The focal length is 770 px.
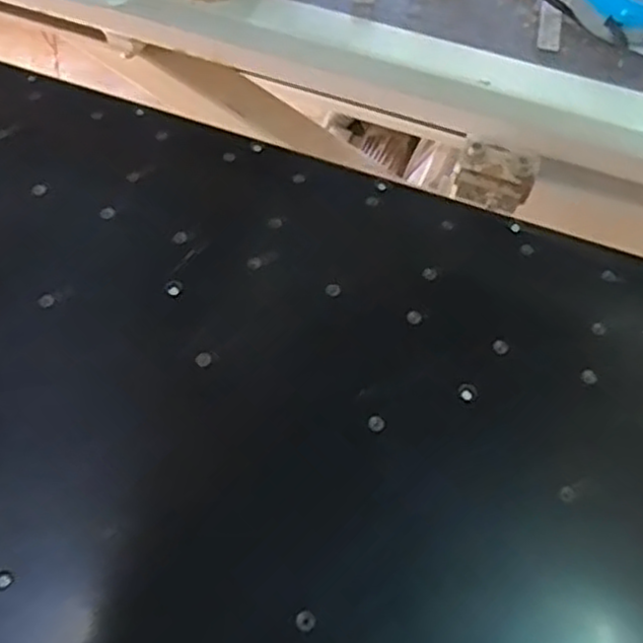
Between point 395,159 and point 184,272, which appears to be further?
point 395,159

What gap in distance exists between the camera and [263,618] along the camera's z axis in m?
0.53

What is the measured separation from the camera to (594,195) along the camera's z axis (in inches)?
40.49

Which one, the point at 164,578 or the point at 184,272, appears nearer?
the point at 164,578

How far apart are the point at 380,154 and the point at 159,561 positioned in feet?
3.97

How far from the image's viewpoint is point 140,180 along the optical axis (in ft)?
2.28

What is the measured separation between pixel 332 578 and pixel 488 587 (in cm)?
10.3

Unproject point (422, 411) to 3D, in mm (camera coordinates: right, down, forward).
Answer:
(76, 65, 591)

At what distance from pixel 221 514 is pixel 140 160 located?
1.090 feet

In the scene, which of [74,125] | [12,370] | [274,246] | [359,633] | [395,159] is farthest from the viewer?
[395,159]

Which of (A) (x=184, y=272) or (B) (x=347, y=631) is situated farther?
(A) (x=184, y=272)

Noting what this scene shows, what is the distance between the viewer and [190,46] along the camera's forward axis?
1.07m

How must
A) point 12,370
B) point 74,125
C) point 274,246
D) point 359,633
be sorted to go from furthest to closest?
point 74,125, point 274,246, point 12,370, point 359,633

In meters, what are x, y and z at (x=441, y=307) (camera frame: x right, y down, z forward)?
(0.098, -0.013, 0.635)

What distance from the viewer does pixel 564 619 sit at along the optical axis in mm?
526

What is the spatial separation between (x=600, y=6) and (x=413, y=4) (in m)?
0.15

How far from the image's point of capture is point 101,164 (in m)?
0.70

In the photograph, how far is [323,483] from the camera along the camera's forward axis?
0.57 metres

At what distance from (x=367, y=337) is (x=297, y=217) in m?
0.13

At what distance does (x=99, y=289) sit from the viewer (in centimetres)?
63.2

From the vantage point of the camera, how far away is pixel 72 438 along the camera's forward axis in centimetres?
57.2

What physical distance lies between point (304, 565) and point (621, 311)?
0.32m

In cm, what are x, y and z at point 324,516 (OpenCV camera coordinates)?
(0.2, 13.3, 55.6)
